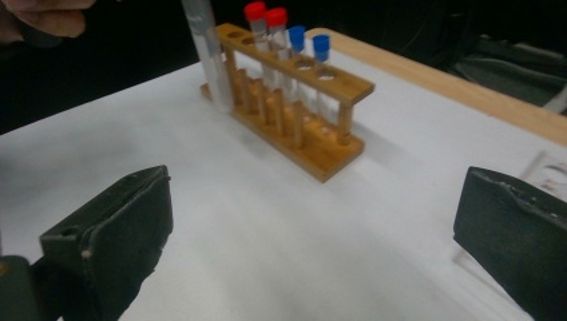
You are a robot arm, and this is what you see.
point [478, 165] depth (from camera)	11.9 inches
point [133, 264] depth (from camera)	2.7 inches
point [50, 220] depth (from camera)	11.1 inches
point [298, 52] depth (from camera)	11.2 inches
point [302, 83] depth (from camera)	12.0 inches
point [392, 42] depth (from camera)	57.1 inches
